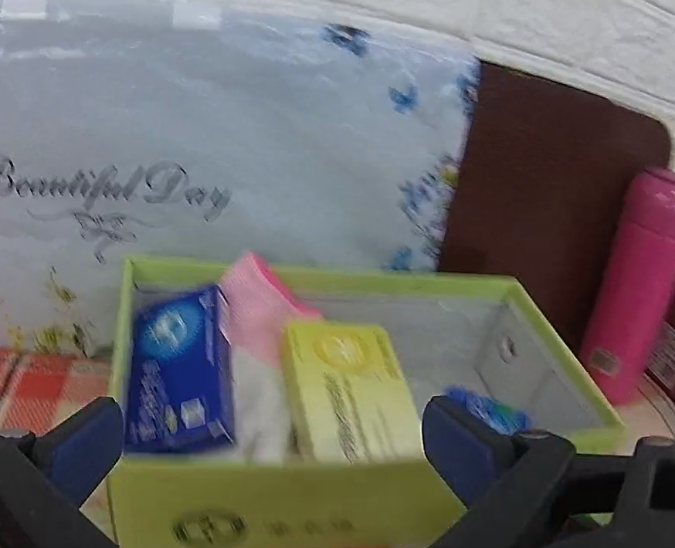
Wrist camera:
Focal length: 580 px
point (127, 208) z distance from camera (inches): 13.8
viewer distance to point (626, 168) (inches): 16.6
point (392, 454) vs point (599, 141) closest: point (392, 454)
